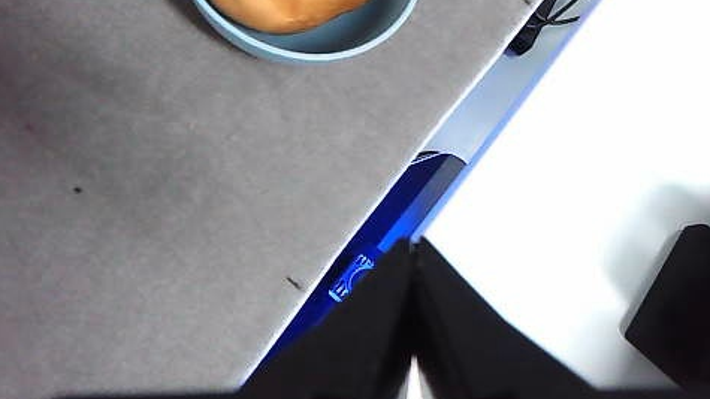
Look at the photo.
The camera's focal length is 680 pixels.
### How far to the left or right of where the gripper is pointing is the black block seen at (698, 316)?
Right: 166 millimetres.

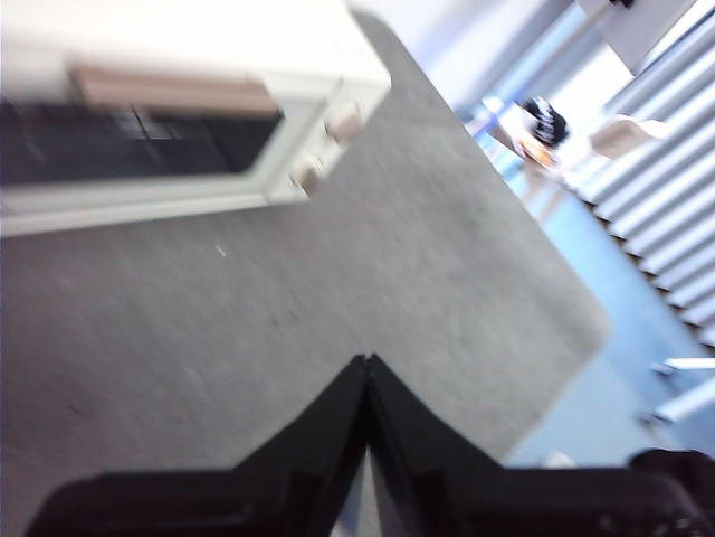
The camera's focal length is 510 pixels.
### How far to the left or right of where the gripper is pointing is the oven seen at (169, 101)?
Left: 124 millimetres.

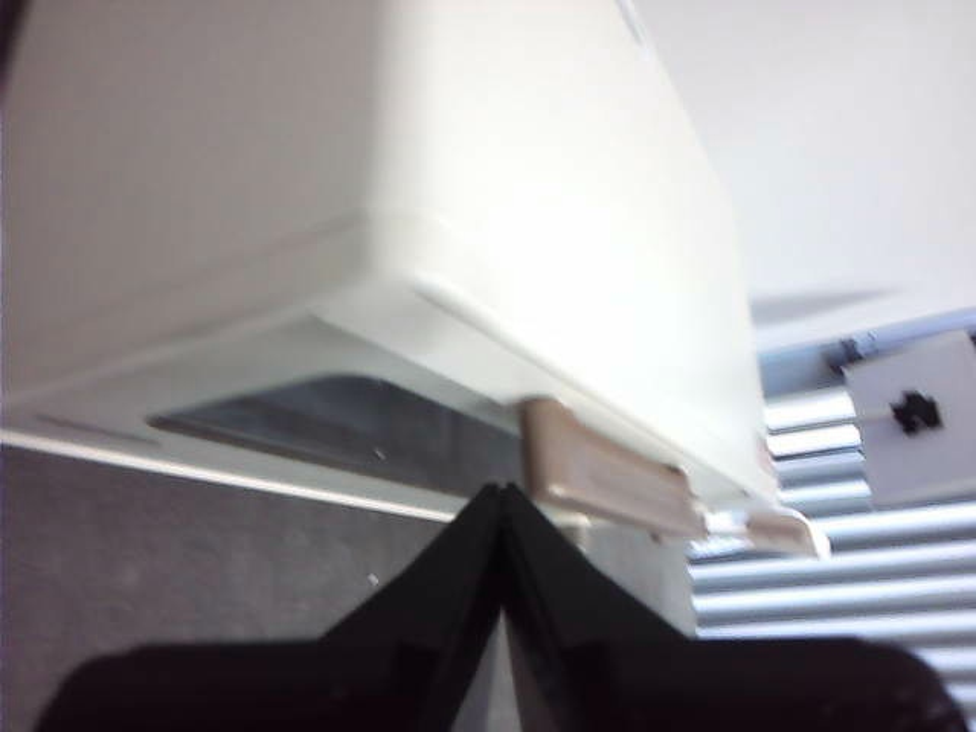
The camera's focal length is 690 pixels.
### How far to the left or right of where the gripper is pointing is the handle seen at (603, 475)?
Right: 30 millimetres.

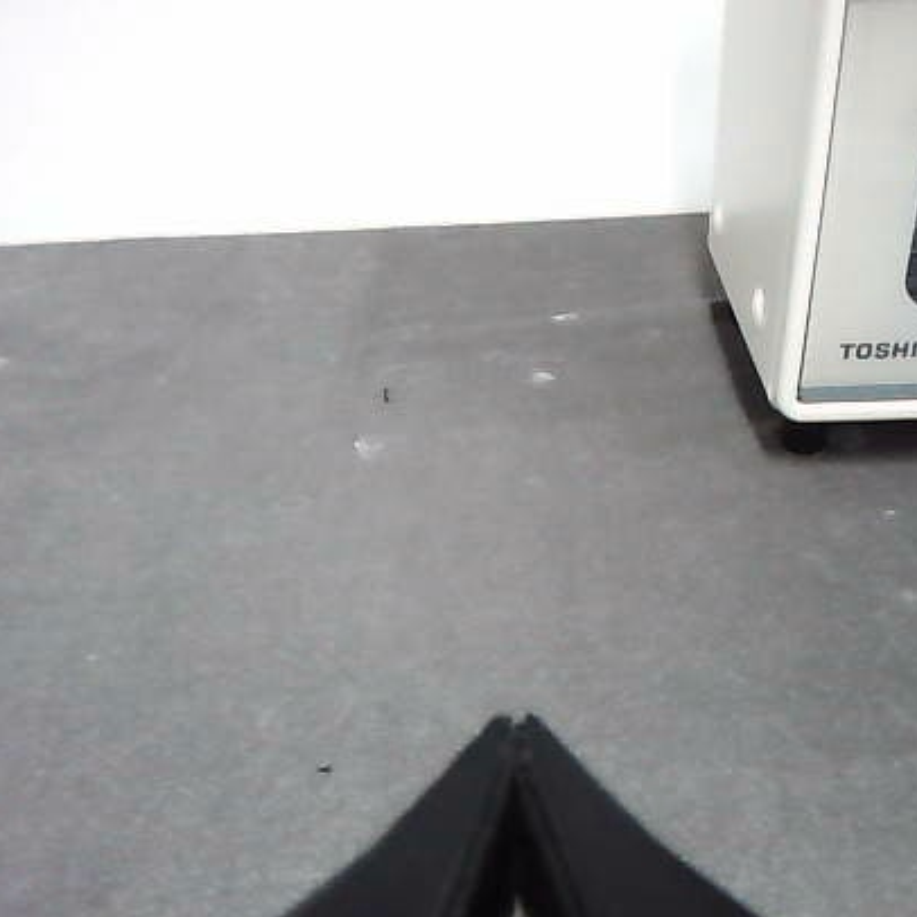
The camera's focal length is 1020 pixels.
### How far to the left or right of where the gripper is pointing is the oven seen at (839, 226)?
Right: 111 millimetres.

